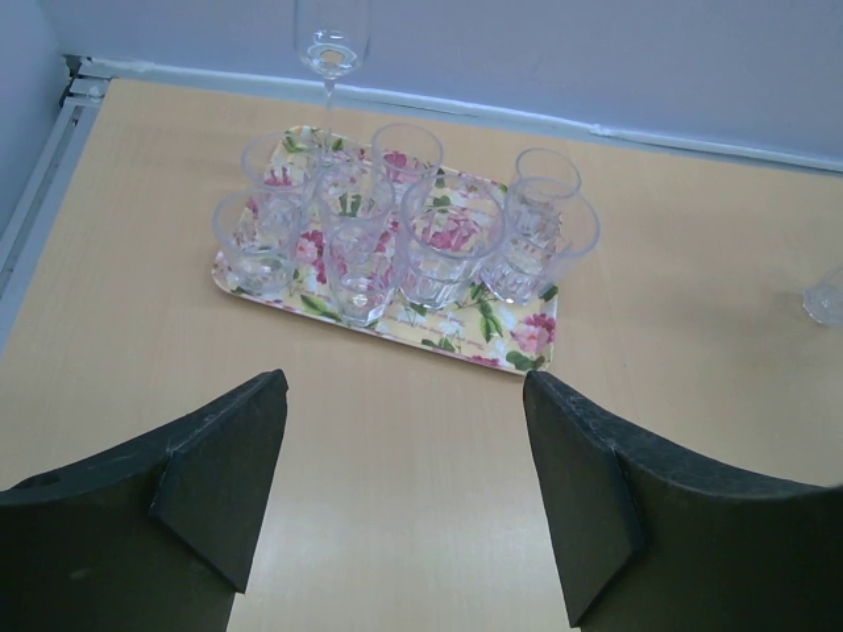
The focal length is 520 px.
<question>Ignoring left-right and up-down, how far ahead of the fingers along the approach axis is the flowered tray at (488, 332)?</question>
<answer>7.9 inches</answer>
<question>how far left or right do the fingers have to go to be in line with the flowered tray</question>
<answer>Right 2.4 inches</answer>
